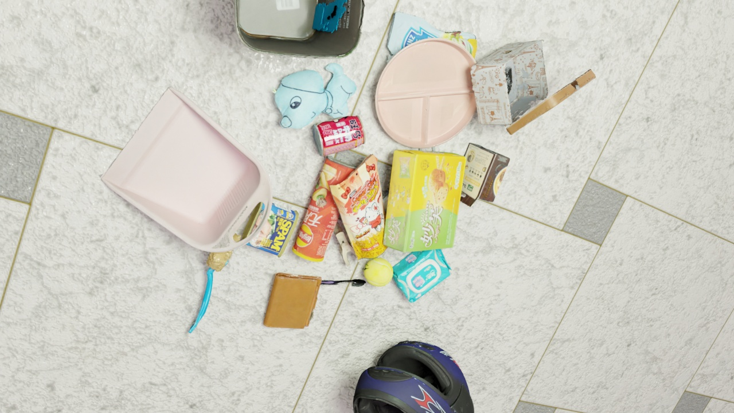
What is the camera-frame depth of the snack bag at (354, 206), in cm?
109.7
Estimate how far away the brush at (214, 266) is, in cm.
107.3
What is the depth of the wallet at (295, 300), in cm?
115.6
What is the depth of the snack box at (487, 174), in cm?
116.0
